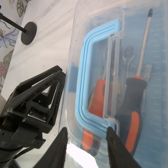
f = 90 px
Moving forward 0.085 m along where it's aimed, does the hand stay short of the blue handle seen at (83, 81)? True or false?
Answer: false
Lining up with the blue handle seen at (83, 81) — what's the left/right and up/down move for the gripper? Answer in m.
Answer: 0.003 m to the left and 0.025 m up.
